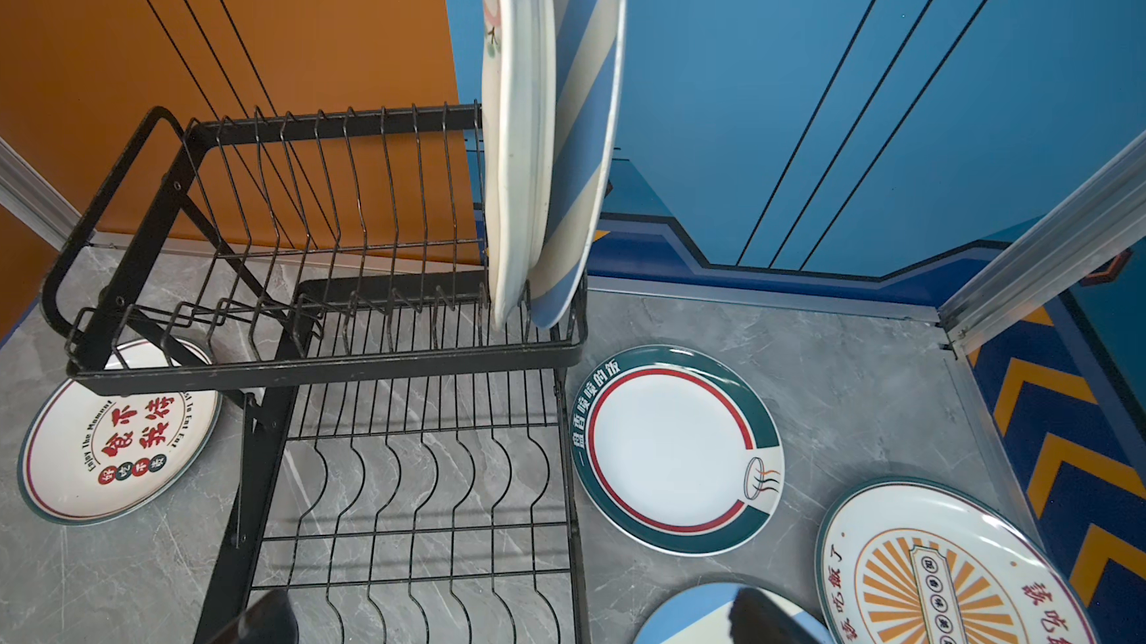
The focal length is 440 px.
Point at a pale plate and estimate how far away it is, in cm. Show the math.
Pixel: (108, 451)
Opposite edges: (22, 448), (191, 461)
Apparent size = √((191 - 22)² + (461 - 448)²) = 169 px
Actual size ≈ 17.4 cm
Distance from the camera = focal length × actual size / apparent size = 440 × 17.4 / 169 = 45.3 cm
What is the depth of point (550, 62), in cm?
16.3
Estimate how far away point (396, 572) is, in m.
0.40
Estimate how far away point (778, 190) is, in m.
0.45
